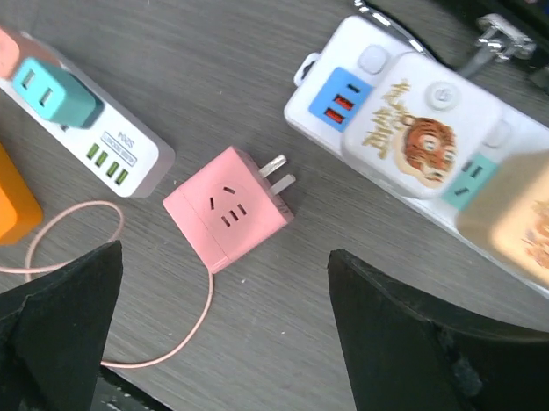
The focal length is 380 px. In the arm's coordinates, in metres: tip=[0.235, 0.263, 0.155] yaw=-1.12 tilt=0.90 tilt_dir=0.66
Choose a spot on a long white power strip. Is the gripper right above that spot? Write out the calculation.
Long white power strip: pixel (391, 91)
Spot straight below the gripper: (261, 238)
Gap right in the picture: about 0.069 m
Gap up in the picture: about 0.074 m
Picture right, in the arm's axes = (cos(yaw), sin(yaw)) = (cos(-1.12), sin(-1.12)) = (0.436, -0.900)
Picture up, in the arm's axes = (-sin(yaw), cos(yaw)) = (0.900, 0.436)
Move = gap right * picture right + gap up * picture up = 0.069 * (0.436, -0.900) + 0.074 * (0.900, 0.436) = (0.097, -0.030) m
New position = tip + move = (0.235, 0.263) + (0.097, -0.030) = (0.332, 0.233) m
Distance to move = sqrt(0.097^2 + (-0.030)^2) = 0.102 m
Lined up (within 0.02 m)? 0.102 >= 0.02, so no
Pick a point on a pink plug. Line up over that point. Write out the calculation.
Pink plug: pixel (227, 210)
Spot straight below the gripper: (261, 238)
Gap right in the picture: about -0.021 m
Gap up in the picture: about 0.017 m
Picture right, in the arm's axes = (cos(yaw), sin(yaw)) = (cos(-1.12), sin(-1.12)) = (0.436, -0.900)
Picture up, in the arm's axes = (-sin(yaw), cos(yaw)) = (0.900, 0.436)
Move = gap right * picture right + gap up * picture up = -0.021 * (0.436, -0.900) + 0.017 * (0.900, 0.436) = (0.006, 0.026) m
New position = tip + move = (0.235, 0.263) + (0.006, 0.026) = (0.241, 0.289) m
Distance to move = sqrt(0.006^2 + 0.026^2) = 0.027 m
Lined up to begin with (within 0.02 m)? 0.027 >= 0.02, so no
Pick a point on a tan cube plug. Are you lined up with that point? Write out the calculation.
Tan cube plug: pixel (530, 219)
Spot straight below the gripper: (261, 238)
Gap right in the picture: about 0.130 m
Gap up in the picture: about 0.014 m
Picture right, in the arm's axes = (cos(yaw), sin(yaw)) = (cos(-1.12), sin(-1.12)) = (0.436, -0.900)
Picture up, in the arm's axes = (-sin(yaw), cos(yaw)) = (0.900, 0.436)
Move = gap right * picture right + gap up * picture up = 0.130 * (0.436, -0.900) + 0.014 * (0.900, 0.436) = (0.069, -0.111) m
New position = tip + move = (0.235, 0.263) + (0.069, -0.111) = (0.304, 0.152) m
Distance to move = sqrt(0.069^2 + (-0.111)^2) = 0.131 m
Lined up (within 0.02 m)? 0.131 >= 0.02, so no
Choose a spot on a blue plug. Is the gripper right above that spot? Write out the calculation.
Blue plug: pixel (49, 88)
Spot straight below the gripper: (261, 238)
Gap right in the picture: about -0.134 m
Gap up in the picture: about 0.095 m
Picture right, in the arm's axes = (cos(yaw), sin(yaw)) = (cos(-1.12), sin(-1.12)) = (0.436, -0.900)
Picture up, in the arm's axes = (-sin(yaw), cos(yaw)) = (0.900, 0.436)
Move = gap right * picture right + gap up * picture up = -0.134 * (0.436, -0.900) + 0.095 * (0.900, 0.436) = (0.027, 0.162) m
New position = tip + move = (0.235, 0.263) + (0.027, 0.162) = (0.262, 0.425) m
Distance to move = sqrt(0.027^2 + 0.162^2) = 0.164 m
Lined up (within 0.02 m)? 0.164 >= 0.02, so no
